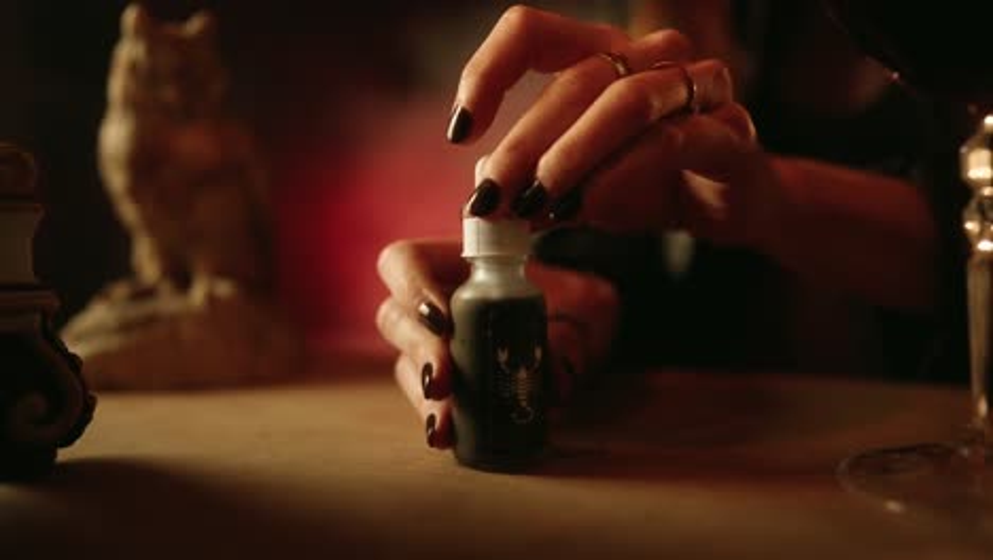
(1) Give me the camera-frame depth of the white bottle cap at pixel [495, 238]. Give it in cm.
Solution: 47.2 cm
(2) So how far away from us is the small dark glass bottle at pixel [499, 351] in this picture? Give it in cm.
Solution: 47.0 cm
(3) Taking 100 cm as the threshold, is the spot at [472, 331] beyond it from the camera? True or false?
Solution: false
